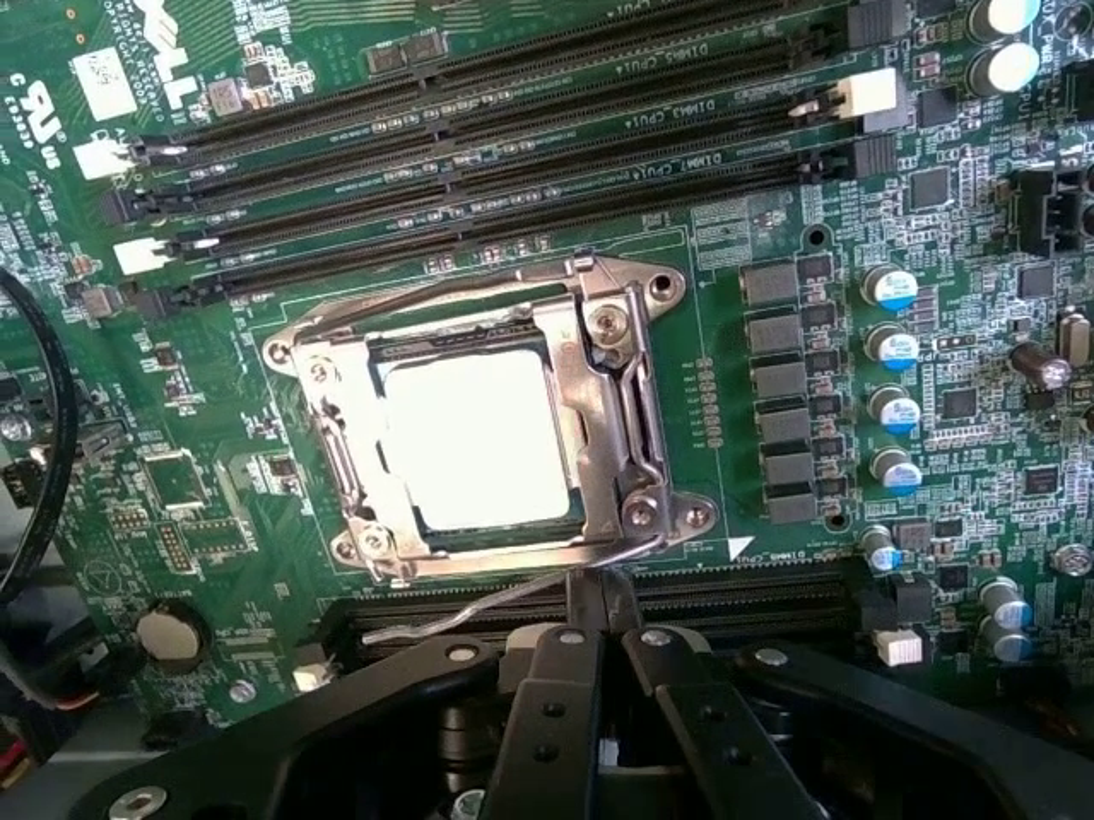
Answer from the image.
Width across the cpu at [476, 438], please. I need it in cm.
4.3cm.

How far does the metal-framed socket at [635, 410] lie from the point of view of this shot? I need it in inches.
6.0in.

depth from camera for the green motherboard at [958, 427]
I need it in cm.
14.6cm.

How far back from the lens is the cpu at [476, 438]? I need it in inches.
6.2in.

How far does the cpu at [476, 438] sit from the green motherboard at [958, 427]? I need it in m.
0.107m.

